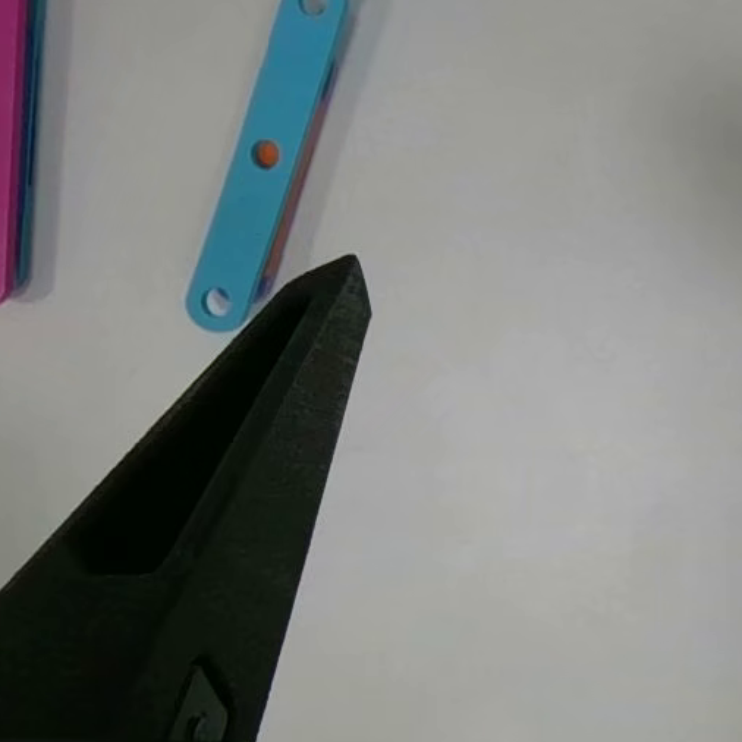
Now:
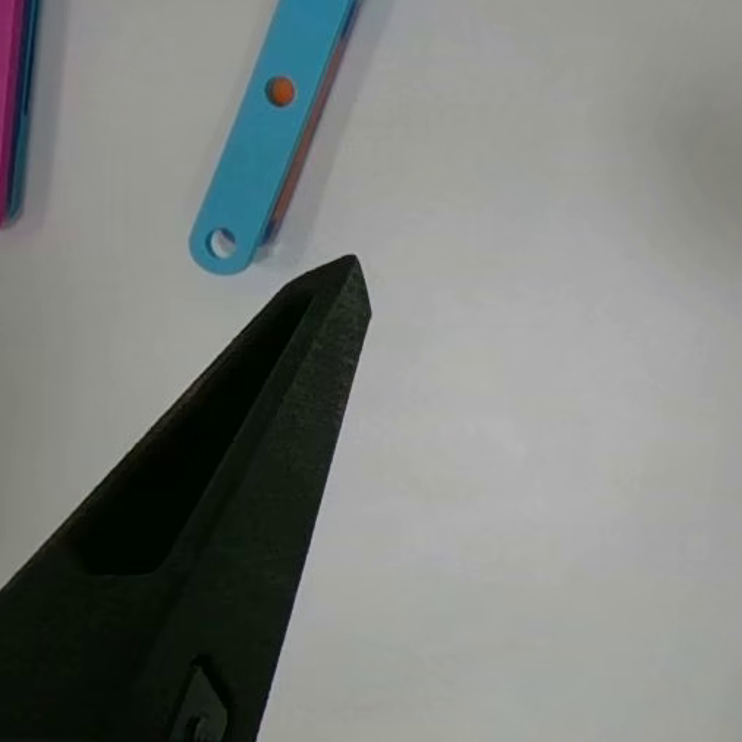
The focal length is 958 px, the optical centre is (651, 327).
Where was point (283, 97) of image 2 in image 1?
[269, 159]
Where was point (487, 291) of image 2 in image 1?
[473, 335]
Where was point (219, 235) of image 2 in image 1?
[214, 294]
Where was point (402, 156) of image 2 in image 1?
[385, 209]
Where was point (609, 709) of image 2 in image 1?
[612, 738]
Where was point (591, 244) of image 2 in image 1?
[571, 285]
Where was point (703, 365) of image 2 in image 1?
[685, 398]
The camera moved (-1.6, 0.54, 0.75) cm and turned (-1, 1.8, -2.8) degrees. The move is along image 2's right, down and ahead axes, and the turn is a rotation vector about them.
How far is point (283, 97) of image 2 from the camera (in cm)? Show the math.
Match in image 1: (269, 159)
Lens distortion: small
Corrected for the turn = (269, 159) rotated by (1, -1.8, 2.8) degrees = (242, 120)
Shift in x = 242 - 283 = -41 px
Pixels from centre = 242 - 651 = -409 px
Depth = (focal length · move right - pixels from centre · move ahead) / shift = (958 · (-1.6) - (-409) · 0.75) / (-41) = (-1532.8 - (-306.75)) / (-41) = -1226.05 / (-41) = 29.9 cm
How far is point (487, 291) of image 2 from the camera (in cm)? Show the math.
Match in image 1: (473, 335)
Lens distortion: small
Corrected for the turn = (473, 335) rotated by (1, -1.8, 2.8) degrees = (442, 309)
Shift in x = 442 - 487 = -45 px
Pixels from centre = 442 - 651 = -209 px
Depth = (focal length · move right - pixels from centre · move ahead) / shift = (958 · (-1.6) - (-209) · 0.75) / (-45) = (-1532.8 - (-156.75)) / (-45) = -1376.05 / (-45) = 30.6 cm
